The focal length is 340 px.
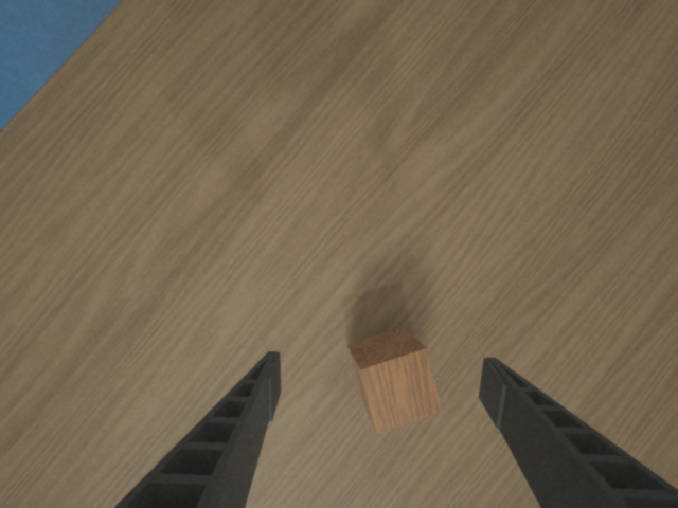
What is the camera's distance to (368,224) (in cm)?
20.1

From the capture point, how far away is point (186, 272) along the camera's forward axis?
0.187 m

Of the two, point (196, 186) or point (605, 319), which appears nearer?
point (196, 186)

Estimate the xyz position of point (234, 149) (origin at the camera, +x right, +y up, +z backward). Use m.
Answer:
(-0.057, 0.057, -0.185)

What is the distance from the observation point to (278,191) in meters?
0.191

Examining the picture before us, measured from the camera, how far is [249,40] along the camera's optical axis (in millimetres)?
182

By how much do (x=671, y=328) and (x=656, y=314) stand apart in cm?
1.8

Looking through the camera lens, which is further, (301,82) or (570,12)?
(570,12)

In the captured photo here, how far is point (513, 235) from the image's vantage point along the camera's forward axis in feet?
0.713

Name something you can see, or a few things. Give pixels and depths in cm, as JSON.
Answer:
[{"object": "cube", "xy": [394, 379], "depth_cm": 17.3}]

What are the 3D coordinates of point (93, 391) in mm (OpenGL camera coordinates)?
(-134, -75, -184)

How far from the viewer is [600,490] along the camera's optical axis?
0.062 metres

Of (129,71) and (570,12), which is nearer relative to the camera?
(129,71)

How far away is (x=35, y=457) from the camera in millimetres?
182

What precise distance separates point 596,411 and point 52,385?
0.344m

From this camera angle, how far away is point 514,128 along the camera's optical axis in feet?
0.692

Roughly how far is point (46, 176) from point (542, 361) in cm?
31.4

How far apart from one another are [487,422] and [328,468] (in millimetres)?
109
